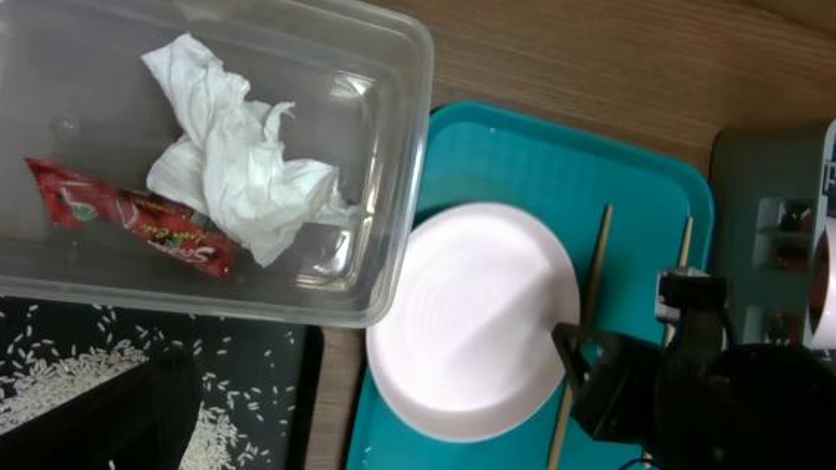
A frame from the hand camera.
Query: How far does the camera sit from the tissue at pixel (x=220, y=170)?
Options: 0.159 m | 0.045 m | 0.300 m | 0.084 m
Result: 0.300 m
Query: My fingers vs the white plate at pixel (x=466, y=367): how far apart, left to right?
Options: left 0.029 m | right 0.029 m
Result: right 0.029 m
Query: How far should you strafe to line up with the tissue at pixel (x=220, y=170)?
Options: right 0.133 m | left 0.133 m
Result: left 0.133 m
Query: In this image, how far are the gripper's fingertips from the red wrapper at pixel (x=83, y=199)?
Options: 0.303 m | 0.448 m
Result: 0.303 m
